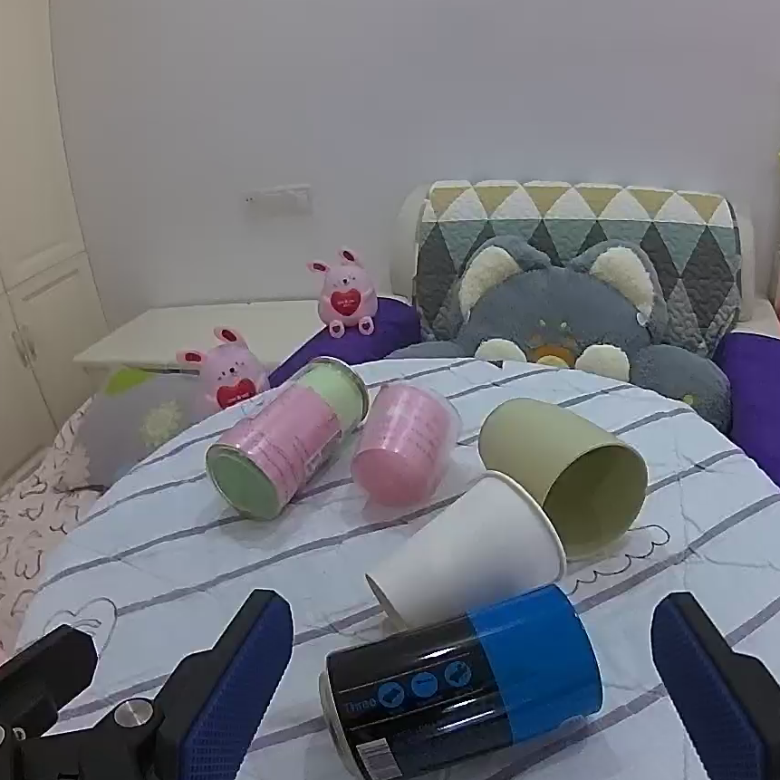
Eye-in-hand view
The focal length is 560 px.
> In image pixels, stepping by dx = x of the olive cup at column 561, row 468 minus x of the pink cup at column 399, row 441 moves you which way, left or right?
right
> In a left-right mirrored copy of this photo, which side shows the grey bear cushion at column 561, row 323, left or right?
left
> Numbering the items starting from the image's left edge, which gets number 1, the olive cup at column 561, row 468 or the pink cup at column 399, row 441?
the pink cup
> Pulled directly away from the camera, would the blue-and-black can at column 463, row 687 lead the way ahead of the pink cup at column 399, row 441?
no
